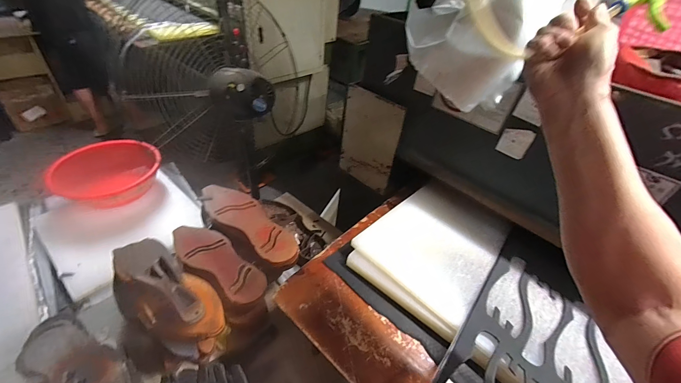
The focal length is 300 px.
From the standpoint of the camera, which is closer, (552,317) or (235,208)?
(552,317)

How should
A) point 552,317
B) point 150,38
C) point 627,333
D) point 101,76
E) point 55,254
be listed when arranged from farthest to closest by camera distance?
point 101,76
point 150,38
point 55,254
point 552,317
point 627,333

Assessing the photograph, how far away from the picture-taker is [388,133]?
731mm

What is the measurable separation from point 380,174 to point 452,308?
39.8 cm

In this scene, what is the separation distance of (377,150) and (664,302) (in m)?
0.585

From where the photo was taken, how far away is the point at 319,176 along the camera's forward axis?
2380 millimetres

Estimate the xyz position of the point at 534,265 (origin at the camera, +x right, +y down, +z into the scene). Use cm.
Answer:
(38.2, 14.6, 58.8)

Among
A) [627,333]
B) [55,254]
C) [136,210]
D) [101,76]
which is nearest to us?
[627,333]

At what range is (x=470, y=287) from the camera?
548 millimetres

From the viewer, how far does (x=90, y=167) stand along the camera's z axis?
1286mm

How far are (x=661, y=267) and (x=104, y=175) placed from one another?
1710 mm

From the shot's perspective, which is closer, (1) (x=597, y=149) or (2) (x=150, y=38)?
(1) (x=597, y=149)

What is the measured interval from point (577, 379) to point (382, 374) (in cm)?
28.8

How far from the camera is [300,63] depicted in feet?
5.554

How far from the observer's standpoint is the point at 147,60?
5.254 feet

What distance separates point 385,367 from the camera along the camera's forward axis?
0.485 meters

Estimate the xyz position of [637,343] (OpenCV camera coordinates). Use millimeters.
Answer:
(269, 138, 270)

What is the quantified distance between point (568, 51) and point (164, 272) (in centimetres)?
69.4

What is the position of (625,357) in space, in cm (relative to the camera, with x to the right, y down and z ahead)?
(26.7, 15.5, 27.9)

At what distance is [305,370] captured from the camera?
2.063 feet

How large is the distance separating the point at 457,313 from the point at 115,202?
1357 mm

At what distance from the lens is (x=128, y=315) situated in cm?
62.5
